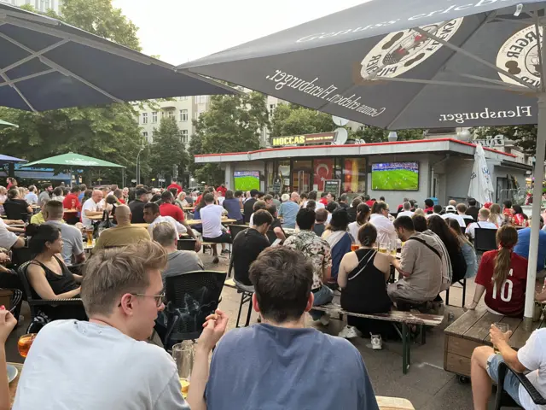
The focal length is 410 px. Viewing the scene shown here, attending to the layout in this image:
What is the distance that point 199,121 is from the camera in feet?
135

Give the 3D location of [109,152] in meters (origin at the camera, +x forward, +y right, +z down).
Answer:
(26.69, -10.68, -3.43)

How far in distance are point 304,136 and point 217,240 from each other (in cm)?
1693

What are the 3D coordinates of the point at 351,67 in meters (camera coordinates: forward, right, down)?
(3.54, 0.68, -1.19)

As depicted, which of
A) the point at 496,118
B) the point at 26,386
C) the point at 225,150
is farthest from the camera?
the point at 225,150

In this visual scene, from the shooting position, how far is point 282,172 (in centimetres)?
2316

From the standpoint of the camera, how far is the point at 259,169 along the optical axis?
2428 cm

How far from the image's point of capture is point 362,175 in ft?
66.6

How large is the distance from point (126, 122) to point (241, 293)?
24406 mm

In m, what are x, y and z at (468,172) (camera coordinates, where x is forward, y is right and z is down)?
(19.31, 9.26, -1.51)

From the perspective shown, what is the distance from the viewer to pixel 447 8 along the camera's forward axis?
6.46 feet

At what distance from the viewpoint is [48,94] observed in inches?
185

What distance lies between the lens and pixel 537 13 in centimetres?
309

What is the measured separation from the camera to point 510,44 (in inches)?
158

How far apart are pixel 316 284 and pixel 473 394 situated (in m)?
2.05

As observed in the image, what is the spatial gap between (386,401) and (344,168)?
63.3ft

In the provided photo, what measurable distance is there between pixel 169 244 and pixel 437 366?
119 inches

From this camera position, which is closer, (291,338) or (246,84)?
(291,338)

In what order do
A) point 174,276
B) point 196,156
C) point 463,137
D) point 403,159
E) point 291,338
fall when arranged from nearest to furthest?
point 291,338 → point 174,276 → point 403,159 → point 463,137 → point 196,156

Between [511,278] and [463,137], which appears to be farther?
[463,137]

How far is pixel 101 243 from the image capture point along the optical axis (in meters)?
5.01

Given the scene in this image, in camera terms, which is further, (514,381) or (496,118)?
(496,118)

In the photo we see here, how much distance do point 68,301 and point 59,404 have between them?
259cm
